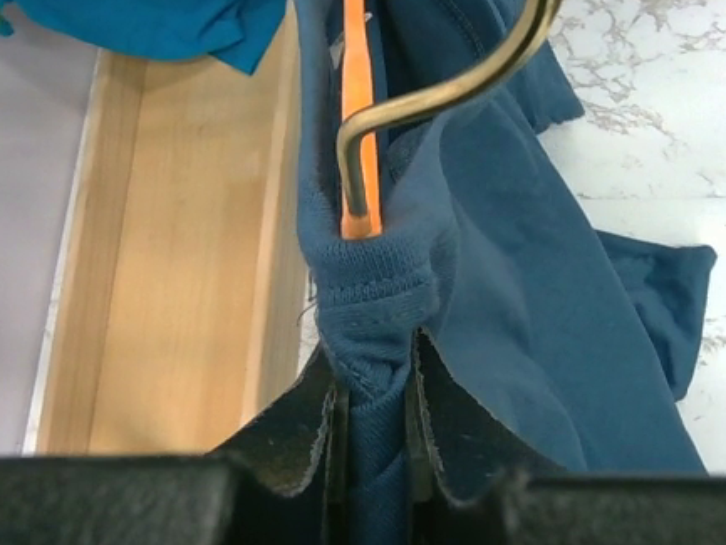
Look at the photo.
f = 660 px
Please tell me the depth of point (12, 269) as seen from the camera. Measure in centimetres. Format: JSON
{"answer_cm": 67.6}
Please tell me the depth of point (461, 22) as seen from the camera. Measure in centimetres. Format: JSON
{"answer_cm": 20.5}
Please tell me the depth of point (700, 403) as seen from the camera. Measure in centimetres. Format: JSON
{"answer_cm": 42.0}
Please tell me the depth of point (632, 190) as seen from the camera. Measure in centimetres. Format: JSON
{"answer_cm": 46.2}
